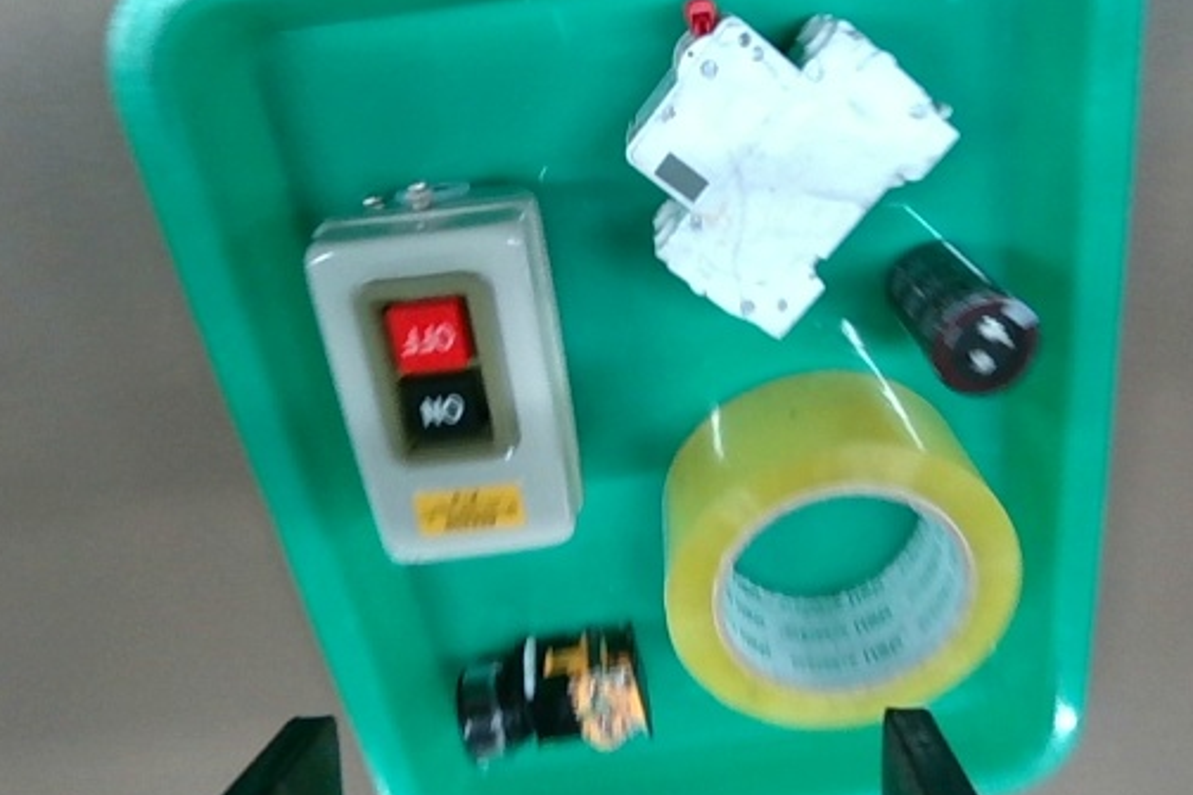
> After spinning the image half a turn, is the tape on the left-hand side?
Yes.
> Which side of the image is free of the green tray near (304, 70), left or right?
Right.
